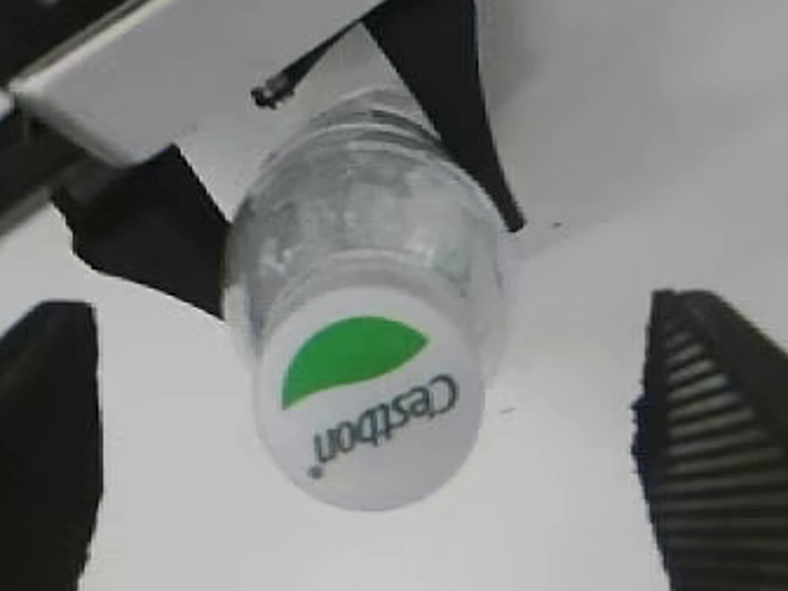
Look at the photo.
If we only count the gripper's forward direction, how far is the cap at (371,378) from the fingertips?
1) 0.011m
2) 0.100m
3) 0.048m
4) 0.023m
4) 0.023m
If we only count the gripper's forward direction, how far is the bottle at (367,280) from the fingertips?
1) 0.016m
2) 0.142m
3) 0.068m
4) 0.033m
4) 0.033m
